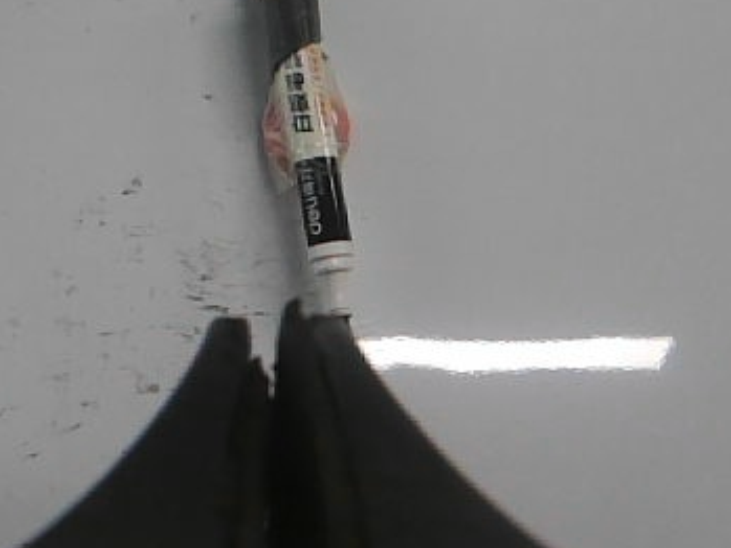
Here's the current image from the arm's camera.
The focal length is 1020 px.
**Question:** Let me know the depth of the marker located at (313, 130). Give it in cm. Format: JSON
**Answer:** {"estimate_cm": 32.6}

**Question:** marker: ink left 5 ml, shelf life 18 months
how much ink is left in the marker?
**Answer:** the marker has 5 ml of ink left.

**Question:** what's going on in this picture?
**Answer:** a dark gripper is pointed at a black and white marker lying on a pale, smudged surface with a bright reflection on it.

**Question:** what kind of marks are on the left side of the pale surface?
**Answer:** small dark smudges and specks

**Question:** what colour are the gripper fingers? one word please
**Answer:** black

